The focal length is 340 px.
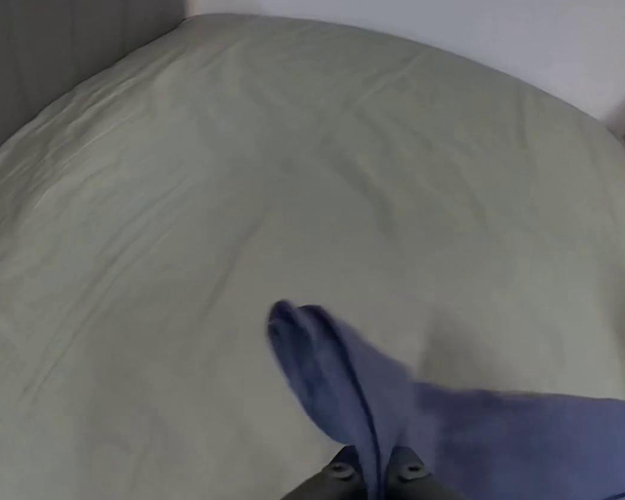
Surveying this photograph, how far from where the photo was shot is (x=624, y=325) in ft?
0.967

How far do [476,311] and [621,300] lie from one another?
257 mm

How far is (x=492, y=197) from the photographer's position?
40.5 centimetres

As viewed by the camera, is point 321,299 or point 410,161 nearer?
point 321,299

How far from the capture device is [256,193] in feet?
1.198

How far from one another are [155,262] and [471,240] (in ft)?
1.085

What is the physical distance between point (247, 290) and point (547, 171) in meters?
0.529

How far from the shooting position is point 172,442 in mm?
207

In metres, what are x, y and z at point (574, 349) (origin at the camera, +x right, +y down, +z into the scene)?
(0.275, 0.099, 0.270)

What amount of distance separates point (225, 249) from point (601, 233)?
542 millimetres

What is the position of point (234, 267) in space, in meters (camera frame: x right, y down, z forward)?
(-0.071, 0.015, 0.304)

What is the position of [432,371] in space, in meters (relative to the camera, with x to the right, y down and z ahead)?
(0.097, 0.099, 0.251)

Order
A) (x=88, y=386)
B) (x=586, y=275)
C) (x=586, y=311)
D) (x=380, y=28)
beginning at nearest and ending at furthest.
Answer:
(x=88, y=386)
(x=586, y=311)
(x=586, y=275)
(x=380, y=28)

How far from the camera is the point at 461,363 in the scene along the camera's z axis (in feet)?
0.842

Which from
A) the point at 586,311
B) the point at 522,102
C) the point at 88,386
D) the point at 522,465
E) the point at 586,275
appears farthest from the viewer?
the point at 522,102

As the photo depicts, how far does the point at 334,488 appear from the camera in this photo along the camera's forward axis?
7.3 centimetres

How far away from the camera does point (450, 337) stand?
0.272 metres

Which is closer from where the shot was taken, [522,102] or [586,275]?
[586,275]

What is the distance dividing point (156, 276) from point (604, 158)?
0.935 meters

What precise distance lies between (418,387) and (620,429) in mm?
206

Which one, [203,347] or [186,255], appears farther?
[186,255]

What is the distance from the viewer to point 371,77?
0.603 metres

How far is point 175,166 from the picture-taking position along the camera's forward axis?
0.388 m
